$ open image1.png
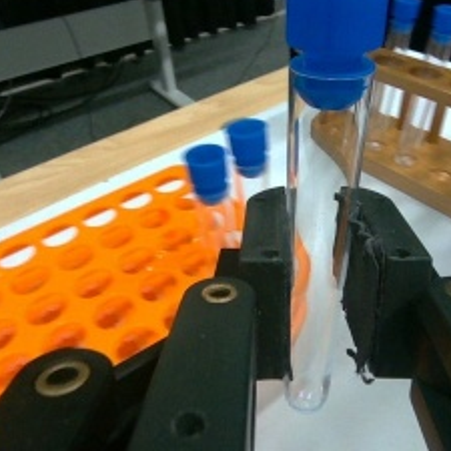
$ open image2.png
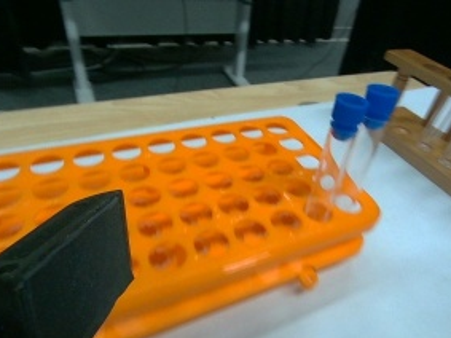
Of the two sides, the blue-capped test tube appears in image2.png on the right.
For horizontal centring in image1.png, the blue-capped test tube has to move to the left.
